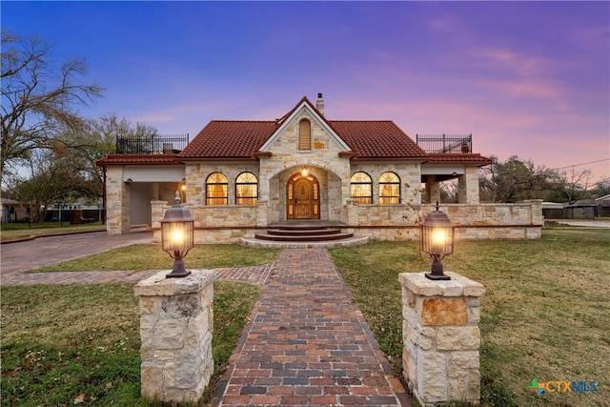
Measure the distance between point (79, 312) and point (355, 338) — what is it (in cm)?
472

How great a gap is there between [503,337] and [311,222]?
1090 centimetres

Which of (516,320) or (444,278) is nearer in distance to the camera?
(444,278)

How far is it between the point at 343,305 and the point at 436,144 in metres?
17.9

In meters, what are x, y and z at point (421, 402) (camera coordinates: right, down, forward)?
(1.04, 1.77, 2.22)

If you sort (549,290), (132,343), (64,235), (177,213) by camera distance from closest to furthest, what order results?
(177,213) → (132,343) → (549,290) → (64,235)

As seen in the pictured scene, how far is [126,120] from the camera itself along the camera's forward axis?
30.9 m

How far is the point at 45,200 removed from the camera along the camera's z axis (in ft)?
88.4

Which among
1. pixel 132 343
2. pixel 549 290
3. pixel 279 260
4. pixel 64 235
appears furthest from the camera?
pixel 64 235

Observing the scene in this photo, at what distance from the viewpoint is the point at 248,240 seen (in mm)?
11445

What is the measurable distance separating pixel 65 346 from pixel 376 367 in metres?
3.98

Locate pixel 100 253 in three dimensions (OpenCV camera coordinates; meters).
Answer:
(-8.19, 1.99, 10.05)

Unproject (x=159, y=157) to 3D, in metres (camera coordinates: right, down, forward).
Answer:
(-9.54, -3.00, 16.47)

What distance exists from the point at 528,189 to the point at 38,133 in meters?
47.5

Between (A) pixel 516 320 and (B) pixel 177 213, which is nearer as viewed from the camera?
(B) pixel 177 213

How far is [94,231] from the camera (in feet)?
66.7

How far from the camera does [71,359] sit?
3.02 metres

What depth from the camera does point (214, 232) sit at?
1236cm

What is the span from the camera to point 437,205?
9.85ft

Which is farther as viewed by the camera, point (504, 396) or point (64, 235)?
point (64, 235)

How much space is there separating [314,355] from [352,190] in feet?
43.5

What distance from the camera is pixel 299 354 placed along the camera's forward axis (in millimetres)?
3047

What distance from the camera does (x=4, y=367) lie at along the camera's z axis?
2.90 meters
